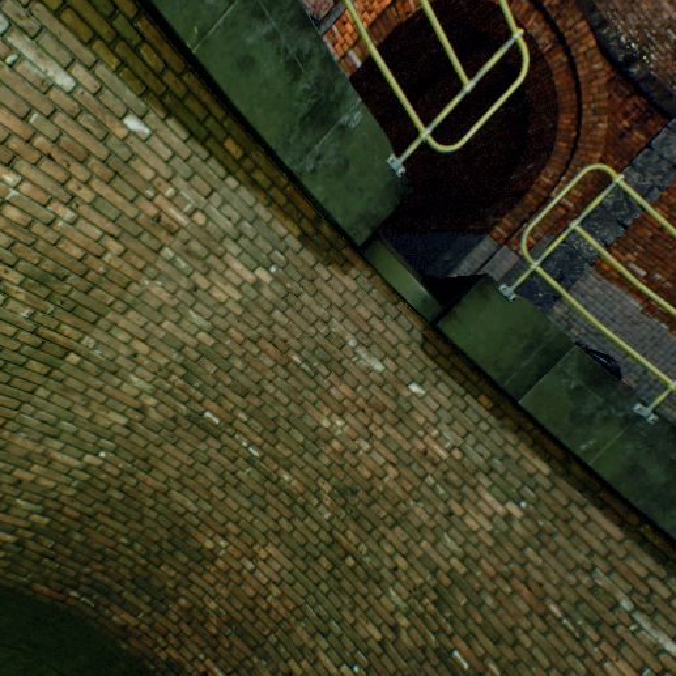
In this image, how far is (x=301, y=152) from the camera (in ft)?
9.46

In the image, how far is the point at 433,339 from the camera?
3.96m

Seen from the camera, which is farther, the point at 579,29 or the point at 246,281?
the point at 579,29

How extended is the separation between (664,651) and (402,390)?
276 cm

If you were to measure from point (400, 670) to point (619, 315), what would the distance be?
5902mm

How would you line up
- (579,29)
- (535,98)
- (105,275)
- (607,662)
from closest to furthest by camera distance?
1. (105,275)
2. (607,662)
3. (579,29)
4. (535,98)

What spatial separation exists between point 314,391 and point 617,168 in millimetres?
6500

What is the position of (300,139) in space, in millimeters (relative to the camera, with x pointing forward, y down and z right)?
(2844, -1364, -264)

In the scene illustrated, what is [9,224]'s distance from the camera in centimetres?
254

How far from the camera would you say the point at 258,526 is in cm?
408

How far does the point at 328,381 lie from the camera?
12.8 feet

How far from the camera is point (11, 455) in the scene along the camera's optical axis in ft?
10.8

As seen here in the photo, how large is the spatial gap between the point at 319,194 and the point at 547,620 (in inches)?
157

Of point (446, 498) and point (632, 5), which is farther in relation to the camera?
point (632, 5)

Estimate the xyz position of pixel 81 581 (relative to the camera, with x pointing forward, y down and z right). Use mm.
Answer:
(3934, 2316, -2448)

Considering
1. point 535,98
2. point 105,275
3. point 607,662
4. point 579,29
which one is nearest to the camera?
point 105,275

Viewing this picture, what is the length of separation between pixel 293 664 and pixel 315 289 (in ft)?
11.9

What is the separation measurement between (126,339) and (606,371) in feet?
12.9

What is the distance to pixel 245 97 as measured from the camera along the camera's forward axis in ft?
8.40

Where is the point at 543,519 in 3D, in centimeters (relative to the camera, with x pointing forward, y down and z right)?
(382, 162, 182)

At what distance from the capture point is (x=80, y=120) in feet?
8.01

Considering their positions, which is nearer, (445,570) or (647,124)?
(445,570)

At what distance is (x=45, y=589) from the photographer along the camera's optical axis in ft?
12.7
